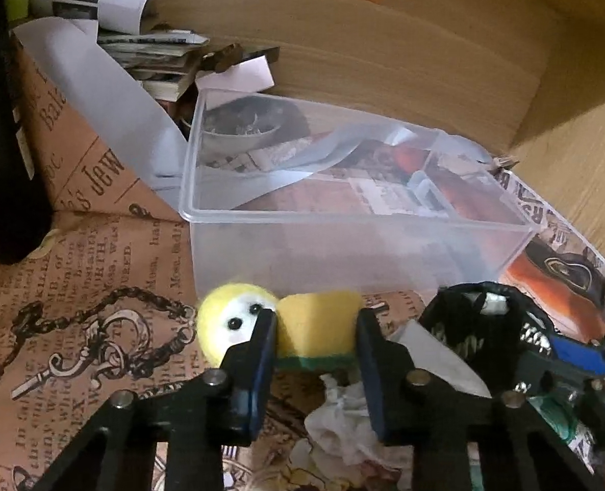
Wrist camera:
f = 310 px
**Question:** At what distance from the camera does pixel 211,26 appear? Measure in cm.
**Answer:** The camera is 27.6 centimeters from pixel 211,26.

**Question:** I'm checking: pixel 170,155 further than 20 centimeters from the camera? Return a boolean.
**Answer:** true

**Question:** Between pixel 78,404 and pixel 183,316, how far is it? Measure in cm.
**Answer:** Roughly 8.2 centimeters in a straight line.

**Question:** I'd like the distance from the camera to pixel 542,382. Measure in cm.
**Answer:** The depth is 10.7 centimeters.

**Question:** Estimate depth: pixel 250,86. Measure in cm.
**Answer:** The camera is 27.0 centimeters from pixel 250,86.

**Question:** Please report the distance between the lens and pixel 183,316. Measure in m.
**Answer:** It's roughly 0.168 meters from the lens.

